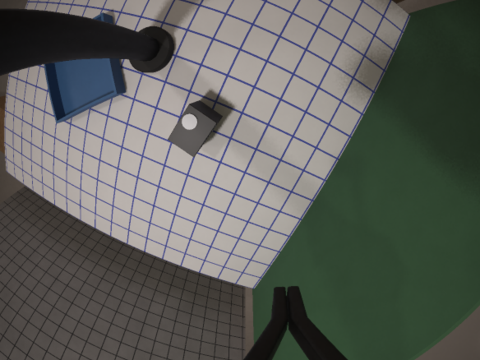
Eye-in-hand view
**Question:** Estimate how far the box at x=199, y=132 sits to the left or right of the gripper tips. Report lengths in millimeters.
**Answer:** 109 to the left

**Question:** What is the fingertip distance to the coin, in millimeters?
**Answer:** 299

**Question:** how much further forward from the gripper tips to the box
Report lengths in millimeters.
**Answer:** 273

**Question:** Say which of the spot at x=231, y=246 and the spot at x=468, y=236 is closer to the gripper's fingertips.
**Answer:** spot at x=468, y=236

